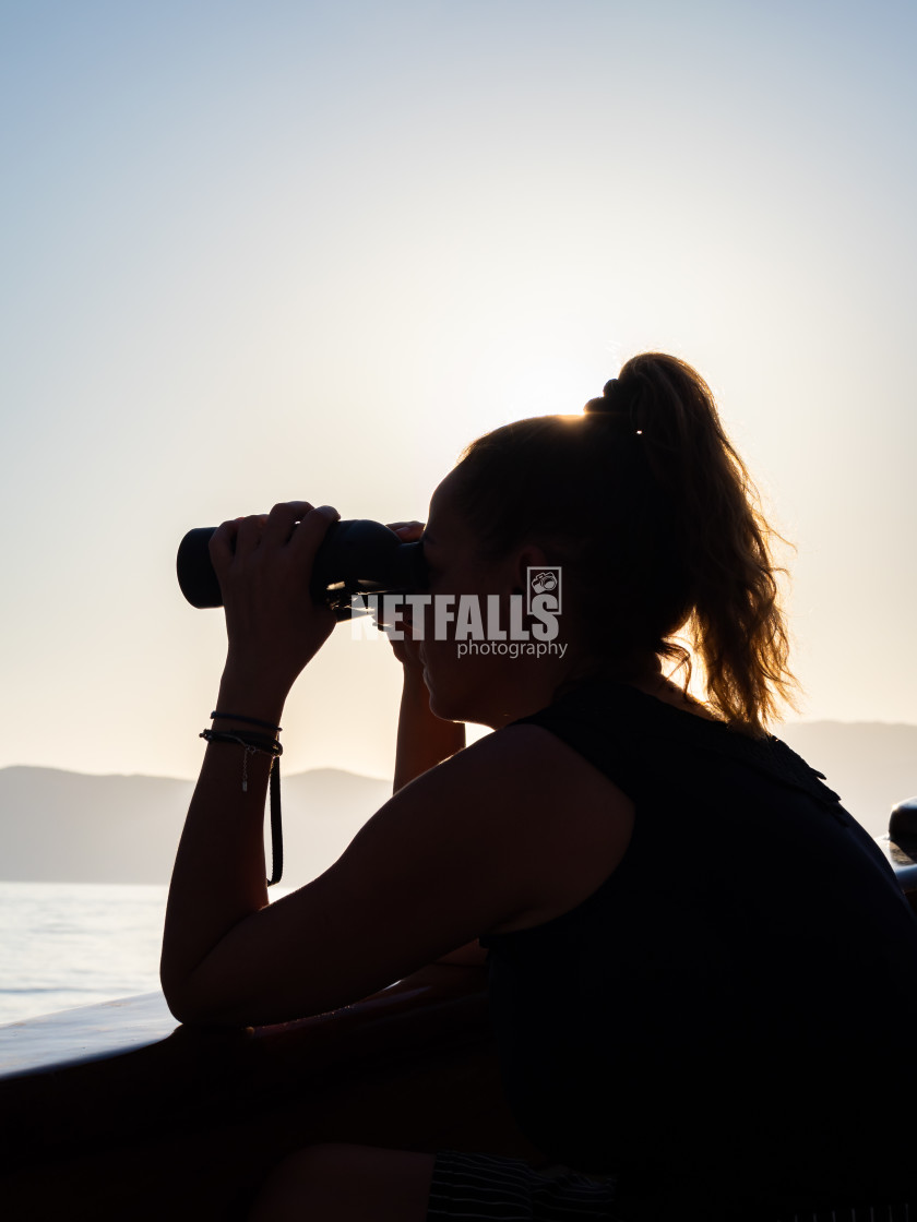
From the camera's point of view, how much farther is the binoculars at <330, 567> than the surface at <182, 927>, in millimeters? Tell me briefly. It's 154 millimeters deeper.
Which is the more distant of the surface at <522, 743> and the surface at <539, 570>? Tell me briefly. The farther one is the surface at <539, 570>.
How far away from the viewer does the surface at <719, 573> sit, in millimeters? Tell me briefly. It's roughly 951 millimeters from the lens.
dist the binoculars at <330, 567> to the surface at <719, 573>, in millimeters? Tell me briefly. Straight line: 263 millimeters.
